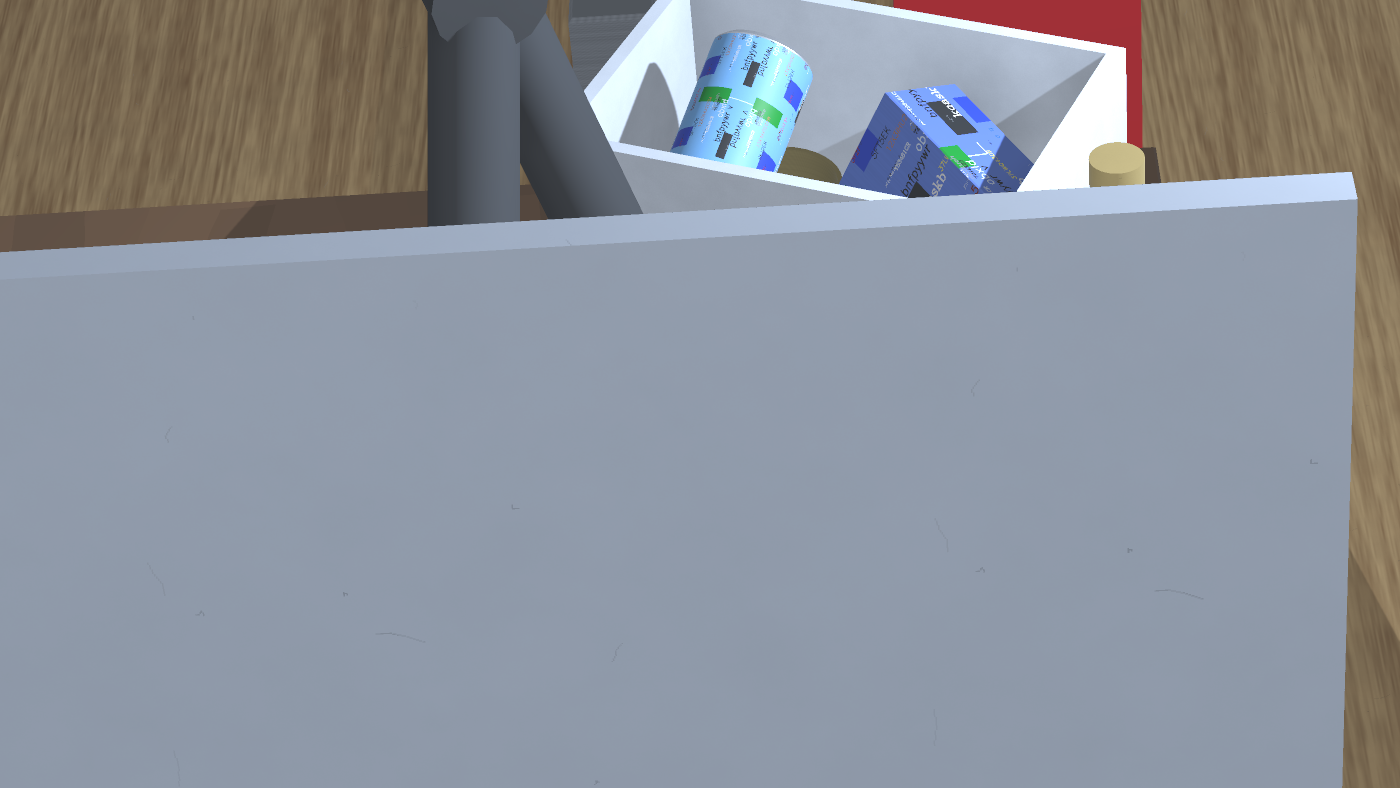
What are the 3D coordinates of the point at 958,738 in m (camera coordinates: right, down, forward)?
(0.118, 0.157, 1.937)

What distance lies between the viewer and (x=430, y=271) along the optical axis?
70.02 inches

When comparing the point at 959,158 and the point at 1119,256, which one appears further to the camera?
the point at 959,158

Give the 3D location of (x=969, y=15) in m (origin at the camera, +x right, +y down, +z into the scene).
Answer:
(0.248, -0.348, 3.912)

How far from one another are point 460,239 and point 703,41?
38.27 inches

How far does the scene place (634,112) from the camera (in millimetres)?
2671

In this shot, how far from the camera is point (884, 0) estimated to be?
455.4 cm

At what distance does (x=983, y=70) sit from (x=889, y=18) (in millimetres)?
67

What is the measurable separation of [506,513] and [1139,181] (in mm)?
558

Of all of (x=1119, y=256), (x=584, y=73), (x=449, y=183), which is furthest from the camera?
(x=584, y=73)

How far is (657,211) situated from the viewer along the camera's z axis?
257.5 cm

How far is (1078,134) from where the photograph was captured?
255.5 centimetres

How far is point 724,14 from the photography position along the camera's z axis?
8.900ft

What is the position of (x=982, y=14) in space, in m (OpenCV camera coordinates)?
(0.260, -0.349, 3.912)

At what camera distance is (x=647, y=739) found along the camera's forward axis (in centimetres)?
193.8

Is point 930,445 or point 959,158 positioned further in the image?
point 959,158

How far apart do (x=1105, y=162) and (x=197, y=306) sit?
2.165 ft

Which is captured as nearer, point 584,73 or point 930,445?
point 930,445

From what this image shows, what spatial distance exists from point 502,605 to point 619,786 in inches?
4.72

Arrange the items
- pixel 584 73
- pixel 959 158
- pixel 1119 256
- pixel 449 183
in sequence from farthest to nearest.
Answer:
pixel 584 73, pixel 959 158, pixel 449 183, pixel 1119 256

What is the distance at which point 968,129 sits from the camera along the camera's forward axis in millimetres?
2623

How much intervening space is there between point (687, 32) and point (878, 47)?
13.0 centimetres

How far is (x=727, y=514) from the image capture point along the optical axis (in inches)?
73.14
